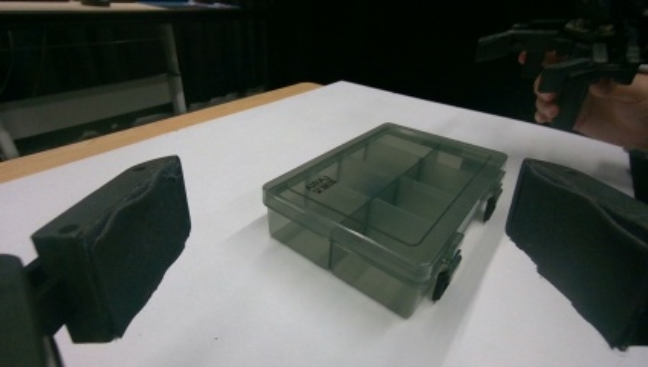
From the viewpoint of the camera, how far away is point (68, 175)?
0.333 m

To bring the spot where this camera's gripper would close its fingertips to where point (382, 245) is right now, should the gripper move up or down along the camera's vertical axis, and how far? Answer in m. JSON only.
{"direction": "down", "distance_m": 0.035}

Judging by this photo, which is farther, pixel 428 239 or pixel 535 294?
pixel 535 294

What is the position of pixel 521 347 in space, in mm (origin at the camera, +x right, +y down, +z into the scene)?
(119, 99, 198)

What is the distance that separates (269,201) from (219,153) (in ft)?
0.576

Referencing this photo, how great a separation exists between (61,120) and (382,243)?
5.723 feet

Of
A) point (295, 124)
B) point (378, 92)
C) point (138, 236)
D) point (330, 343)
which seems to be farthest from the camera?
point (378, 92)

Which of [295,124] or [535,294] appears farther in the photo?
[295,124]

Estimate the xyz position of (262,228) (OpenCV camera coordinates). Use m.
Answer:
(-0.052, 0.038, 0.281)

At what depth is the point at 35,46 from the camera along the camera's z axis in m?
1.380

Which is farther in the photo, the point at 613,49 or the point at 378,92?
the point at 378,92

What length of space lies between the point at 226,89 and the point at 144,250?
2.457m

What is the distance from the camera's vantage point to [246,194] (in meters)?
0.323

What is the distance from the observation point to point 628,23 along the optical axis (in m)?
0.314

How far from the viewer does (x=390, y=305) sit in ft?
0.703

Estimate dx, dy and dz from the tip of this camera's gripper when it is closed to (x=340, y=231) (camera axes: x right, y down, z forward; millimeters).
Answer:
(0, 29, 103)

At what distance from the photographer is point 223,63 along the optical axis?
2.226m

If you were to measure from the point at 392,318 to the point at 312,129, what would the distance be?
324 mm

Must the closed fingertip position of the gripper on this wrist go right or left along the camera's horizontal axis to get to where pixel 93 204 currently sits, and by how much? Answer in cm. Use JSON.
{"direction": "left", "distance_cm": 5.6}

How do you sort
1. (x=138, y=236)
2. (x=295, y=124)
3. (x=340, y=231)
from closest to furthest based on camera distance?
1. (x=138, y=236)
2. (x=340, y=231)
3. (x=295, y=124)

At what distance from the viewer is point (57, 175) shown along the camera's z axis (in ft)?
1.089

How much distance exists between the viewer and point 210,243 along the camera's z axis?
0.856 ft

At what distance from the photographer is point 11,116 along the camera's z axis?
4.198 feet

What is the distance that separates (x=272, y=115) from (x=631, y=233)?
497 mm

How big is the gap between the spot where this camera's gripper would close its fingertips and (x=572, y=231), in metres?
0.060

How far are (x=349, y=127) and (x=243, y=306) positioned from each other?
34.4 centimetres

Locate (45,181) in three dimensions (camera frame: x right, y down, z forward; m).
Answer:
(-0.273, -0.003, 0.322)
